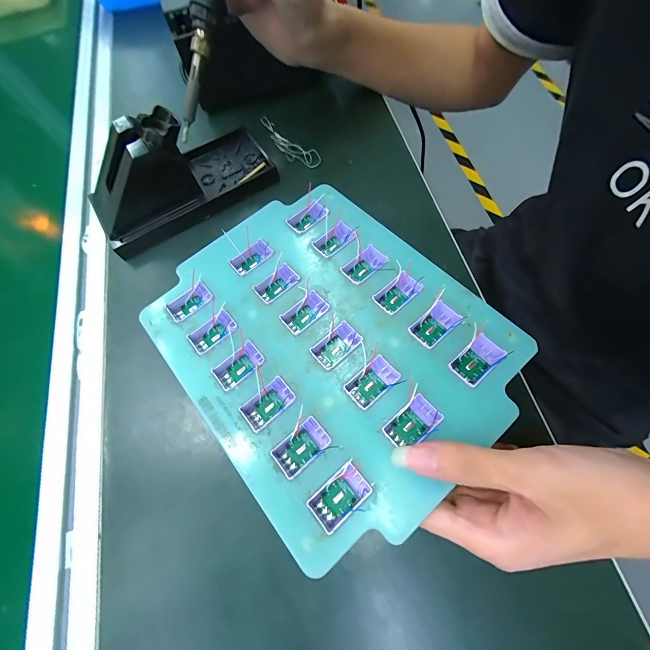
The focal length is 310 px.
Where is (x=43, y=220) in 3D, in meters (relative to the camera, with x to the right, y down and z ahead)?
(-0.951, -0.351, 1.051)

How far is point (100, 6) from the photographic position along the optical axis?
42.5 cm

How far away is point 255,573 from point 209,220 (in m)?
0.275

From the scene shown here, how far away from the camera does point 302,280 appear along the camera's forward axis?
222mm

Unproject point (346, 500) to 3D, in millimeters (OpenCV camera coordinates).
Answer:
(12, 95, 168)

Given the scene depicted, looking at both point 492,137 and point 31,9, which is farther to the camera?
point 492,137

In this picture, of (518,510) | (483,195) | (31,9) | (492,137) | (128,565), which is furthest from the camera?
(483,195)

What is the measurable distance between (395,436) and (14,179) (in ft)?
4.226

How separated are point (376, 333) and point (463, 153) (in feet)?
4.646

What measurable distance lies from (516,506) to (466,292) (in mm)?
123

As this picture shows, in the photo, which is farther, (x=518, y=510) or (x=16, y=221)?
(x=16, y=221)

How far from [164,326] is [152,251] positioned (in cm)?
10.1

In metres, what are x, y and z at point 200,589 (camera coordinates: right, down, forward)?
(-0.072, 0.154, 0.181)

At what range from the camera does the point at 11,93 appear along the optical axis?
0.694 m

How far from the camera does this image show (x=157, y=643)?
0.567 ft

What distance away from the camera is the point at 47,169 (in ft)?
3.061

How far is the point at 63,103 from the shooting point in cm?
76.6

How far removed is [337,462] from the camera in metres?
0.171

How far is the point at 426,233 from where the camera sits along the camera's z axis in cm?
27.7

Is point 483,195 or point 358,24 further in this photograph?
point 483,195

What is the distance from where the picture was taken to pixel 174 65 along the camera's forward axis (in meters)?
0.407

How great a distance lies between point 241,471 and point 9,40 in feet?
2.542

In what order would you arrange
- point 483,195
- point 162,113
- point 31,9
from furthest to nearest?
point 483,195
point 31,9
point 162,113
